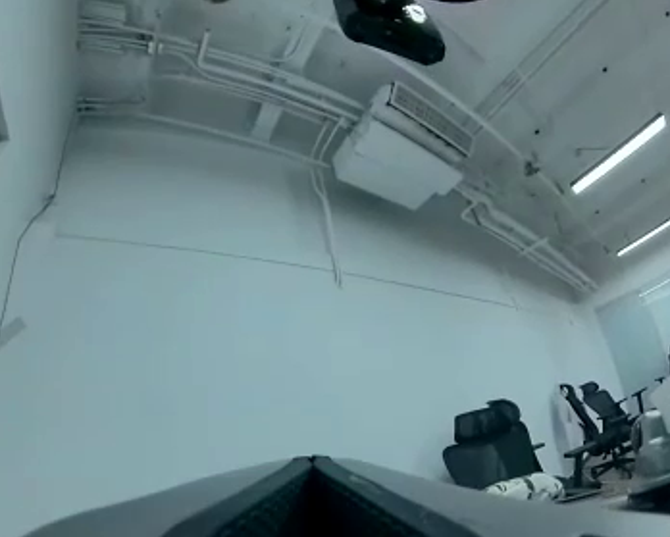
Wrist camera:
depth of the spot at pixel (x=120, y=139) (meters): 1.41
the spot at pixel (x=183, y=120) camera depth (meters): 1.67
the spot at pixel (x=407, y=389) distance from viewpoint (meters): 1.56
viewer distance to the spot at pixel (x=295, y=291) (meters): 1.51
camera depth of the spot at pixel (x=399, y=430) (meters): 1.40
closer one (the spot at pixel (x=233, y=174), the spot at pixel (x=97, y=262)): spot at pixel (x=97, y=262)
